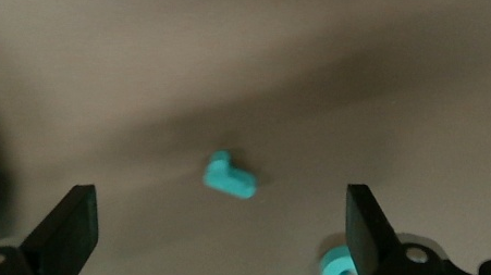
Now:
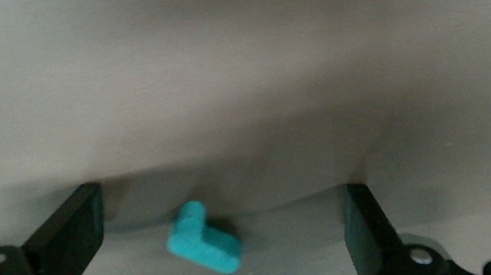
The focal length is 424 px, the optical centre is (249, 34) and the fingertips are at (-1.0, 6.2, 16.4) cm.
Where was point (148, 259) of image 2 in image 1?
[188, 184]
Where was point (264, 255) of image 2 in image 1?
[273, 186]
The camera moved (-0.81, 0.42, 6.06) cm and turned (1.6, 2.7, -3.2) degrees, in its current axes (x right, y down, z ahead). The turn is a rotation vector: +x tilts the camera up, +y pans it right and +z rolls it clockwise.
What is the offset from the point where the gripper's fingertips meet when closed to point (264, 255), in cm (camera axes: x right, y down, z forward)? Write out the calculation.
Match in image 1: (273, 186)
Lens distortion: small
Without the rotation = (273, 186) rotated by (-1.6, -2.7, 3.2) degrees = (244, 200)
Shift in y = 200 - 255 = -55 px
Pixels from centre = 200 - 34 = 166 px
Depth = (focal length * move down - pixels from centre * move ahead) / shift = (424 * 0.42 - 166 * 6.06) / (-55) = (178.08 - 1005.96) / (-55) = -827.88 / (-55) = 15.1 cm
Right of the camera = (x - centre x) * depth / focal length = (264 - 249) * 15.1 / 424 = 0.5 cm
Down from the camera = (y - centre y) * depth / focal length = (255 - 34) * 15.1 / 424 = 7.9 cm
From the fingertips = (right, down, depth) - fingertips = (0.5, 7.9, 15.1) - (-1.0, 6.2, 16.4) = (1.5, 1.7, -1.3) cm
Between the fingers? maybe
